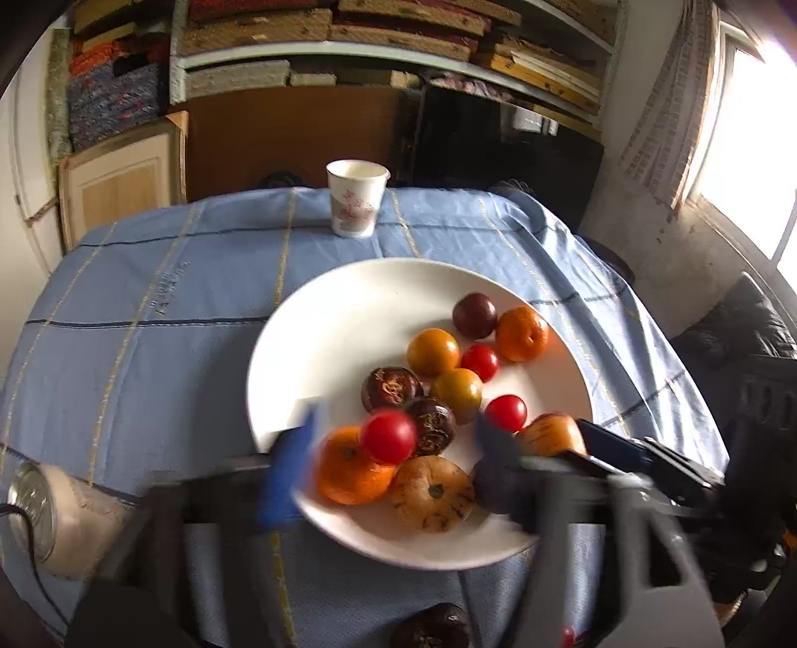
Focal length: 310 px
Is it false or true that the red cherry tomato near 389,435 lies on the side of the tangerine near 521,333 opposite the right? Format: JSON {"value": "true"}
Suppose you tipped the photo onto its side so its top edge faced right. Which of the dark plum or the red cherry tomato near 389,435 would sit nearer the left edge? Format: JSON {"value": "the red cherry tomato"}
A cursor meant for the tangerine near 521,333 was placed on the red cherry tomato near 389,435 by mistake. Which direction, as seen in this photo, corrects it: left or right? Format: JSON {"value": "right"}
If they were matching objects, which would take up more pixels in this wrist-camera shot, the red cherry tomato near 389,435 or the paper cup? Format: JSON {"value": "the red cherry tomato"}
